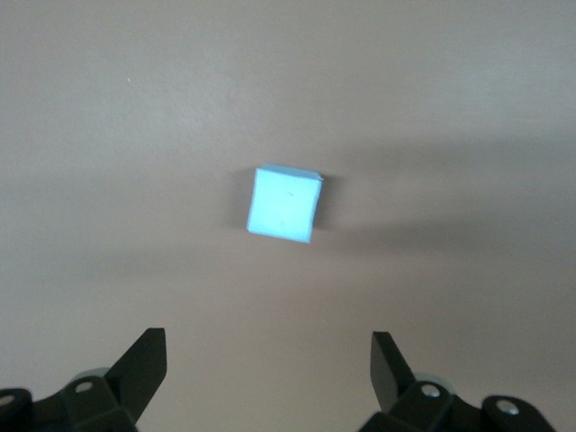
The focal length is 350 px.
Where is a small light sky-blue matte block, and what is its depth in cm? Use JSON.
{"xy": [286, 193], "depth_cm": 32.3}
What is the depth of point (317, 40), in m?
0.35
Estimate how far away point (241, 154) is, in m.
0.38
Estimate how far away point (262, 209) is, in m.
0.33
